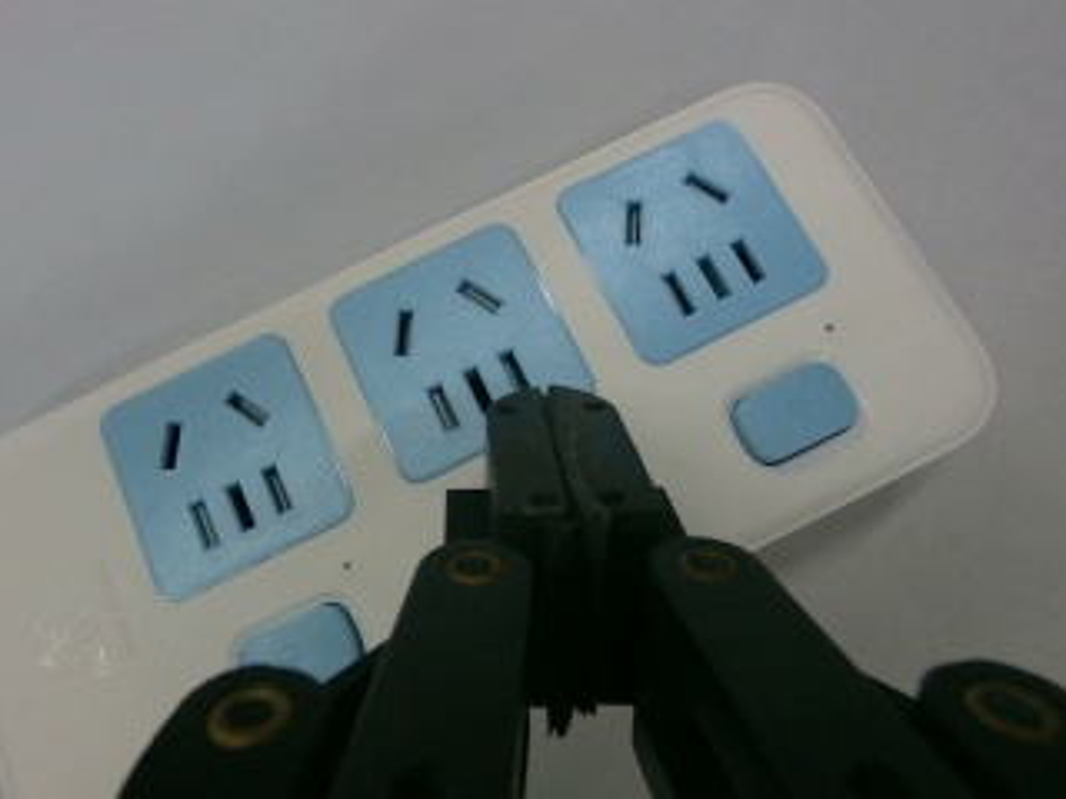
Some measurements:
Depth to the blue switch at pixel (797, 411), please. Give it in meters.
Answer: 0.114 m
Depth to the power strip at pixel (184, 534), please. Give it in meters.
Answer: 0.115 m
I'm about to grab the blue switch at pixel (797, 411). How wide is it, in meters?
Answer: 0.011 m
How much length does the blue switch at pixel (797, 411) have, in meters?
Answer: 0.019 m
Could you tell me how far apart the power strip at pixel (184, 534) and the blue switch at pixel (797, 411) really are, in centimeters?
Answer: 9.9 cm
